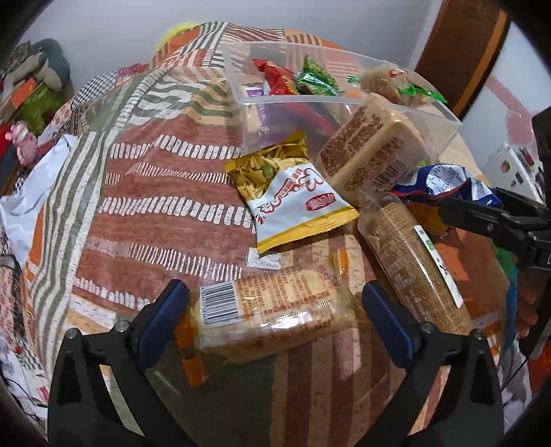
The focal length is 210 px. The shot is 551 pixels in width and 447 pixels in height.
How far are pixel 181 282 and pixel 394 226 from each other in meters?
0.123

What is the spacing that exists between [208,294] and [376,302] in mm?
83

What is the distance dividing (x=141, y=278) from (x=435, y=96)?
0.292m

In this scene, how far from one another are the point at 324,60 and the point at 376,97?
0.169 m

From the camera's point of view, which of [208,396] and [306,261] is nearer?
[208,396]

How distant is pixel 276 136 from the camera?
0.446 feet

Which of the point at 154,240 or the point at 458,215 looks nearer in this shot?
the point at 458,215

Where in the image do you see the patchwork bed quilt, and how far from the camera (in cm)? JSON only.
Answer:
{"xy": [155, 206], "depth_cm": 14.0}

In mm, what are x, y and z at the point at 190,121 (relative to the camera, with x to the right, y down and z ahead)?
(-87, -102, 185)

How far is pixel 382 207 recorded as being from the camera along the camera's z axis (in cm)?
12.1

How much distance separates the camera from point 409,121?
10.3 centimetres

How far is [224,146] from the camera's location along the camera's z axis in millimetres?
184

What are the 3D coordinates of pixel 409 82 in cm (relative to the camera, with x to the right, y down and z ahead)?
(12.3, -12.9, 13.4)

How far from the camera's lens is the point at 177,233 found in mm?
128

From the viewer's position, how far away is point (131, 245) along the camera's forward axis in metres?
0.124

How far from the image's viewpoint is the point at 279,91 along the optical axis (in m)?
0.144

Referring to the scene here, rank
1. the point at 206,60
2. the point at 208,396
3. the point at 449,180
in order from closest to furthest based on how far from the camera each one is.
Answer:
the point at 208,396 < the point at 449,180 < the point at 206,60

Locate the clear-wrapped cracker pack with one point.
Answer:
[272,309]

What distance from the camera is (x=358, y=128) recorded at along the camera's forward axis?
117 mm
